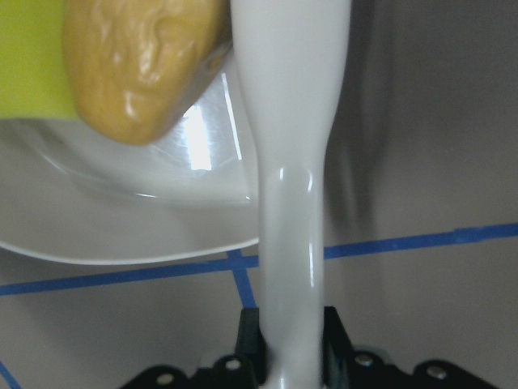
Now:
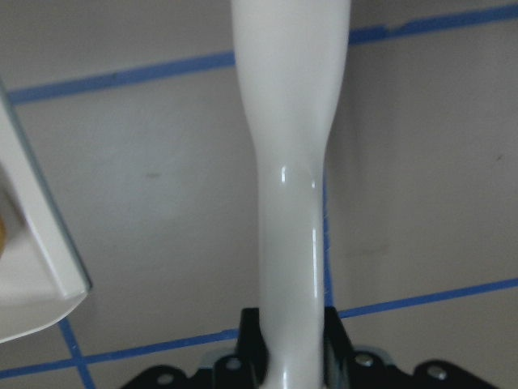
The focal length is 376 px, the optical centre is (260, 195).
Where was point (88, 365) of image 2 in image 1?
[246, 269]
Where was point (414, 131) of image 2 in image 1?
out of view
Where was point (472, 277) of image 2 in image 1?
out of view
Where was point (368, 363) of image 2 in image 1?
on the gripper
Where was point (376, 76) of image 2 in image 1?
out of view
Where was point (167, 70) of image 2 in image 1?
out of view
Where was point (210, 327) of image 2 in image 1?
[432, 223]
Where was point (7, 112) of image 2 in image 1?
out of view
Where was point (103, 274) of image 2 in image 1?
hidden
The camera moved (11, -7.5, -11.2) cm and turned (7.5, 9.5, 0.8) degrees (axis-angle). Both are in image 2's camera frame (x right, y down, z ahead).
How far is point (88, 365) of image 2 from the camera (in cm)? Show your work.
Match in image 1: (246, 269)
Lens distortion: small
With the camera's turn undone = (246, 269) rotated by (-7.5, -9.5, -0.8) degrees = (182, 325)
Disparity in x = 182 - 88 = 94 px
Pixels from centre = 182 - 260 = -78 px
Depth = (focal length * move right - pixels from centre * move ahead) / disparity = (376 * 11 - (-78) * (-11.2)) / 94 = (4136 - 873.6) / 94 = 3262.4 / 94 = 34.7 cm
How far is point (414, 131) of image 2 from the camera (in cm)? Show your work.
Match in image 1: out of view, so can't triangulate
Estimated depth ~ 29.2 cm
